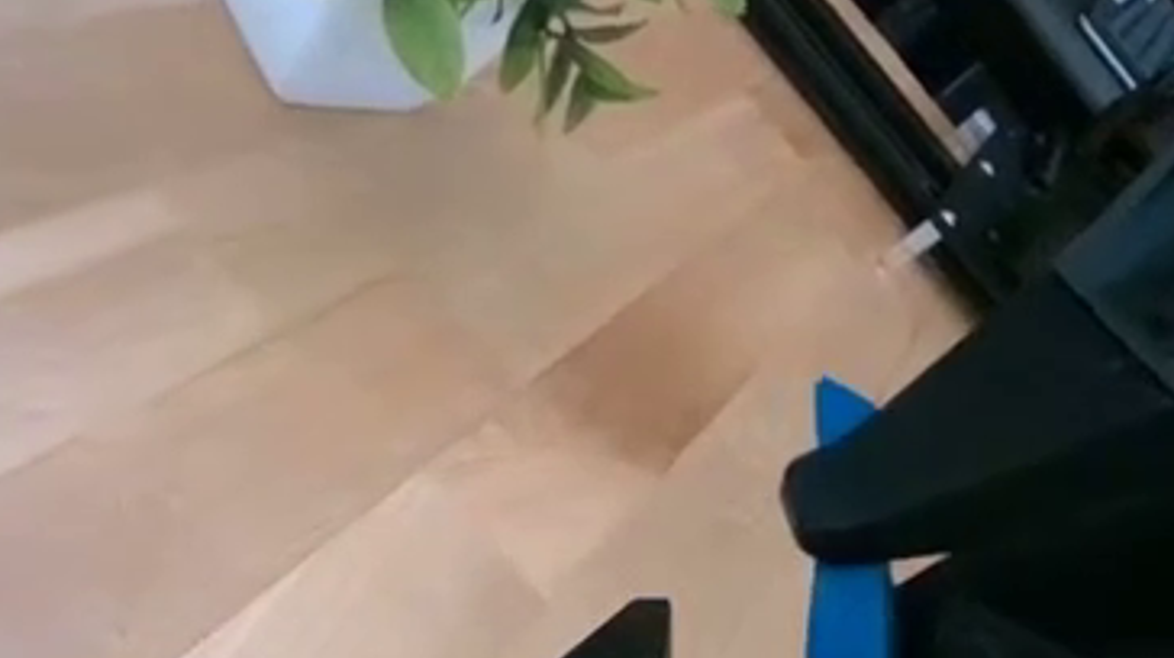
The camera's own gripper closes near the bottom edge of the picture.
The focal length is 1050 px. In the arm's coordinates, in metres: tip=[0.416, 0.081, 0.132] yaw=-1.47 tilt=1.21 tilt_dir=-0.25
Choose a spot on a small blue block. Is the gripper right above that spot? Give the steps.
Small blue block: pixel (849, 640)
Going straight down, the gripper lands at: (774, 641)
Gap right in the picture: about -0.001 m
Gap up in the picture: about -0.005 m
Picture right, in the arm's axes = (cos(yaw), sin(yaw)) = (cos(-1.47), sin(-1.47)) = (0.101, -0.995)
Picture up, in the arm's axes = (-sin(yaw), cos(yaw)) = (0.995, 0.101)
Move = gap right * picture right + gap up * picture up = -0.001 * (0.101, -0.995) + (-0.005) * (0.995, 0.101) = (-0.005, 0.000) m
New position = tip + move = (0.416, 0.081) + (-0.005, 0.000) = (0.411, 0.081) m
Length of the move = sqrt((-0.005)^2 + 0.000^2) = 0.005 m
Lined up (within 0.02 m)? 0.005 < 0.02, so yes
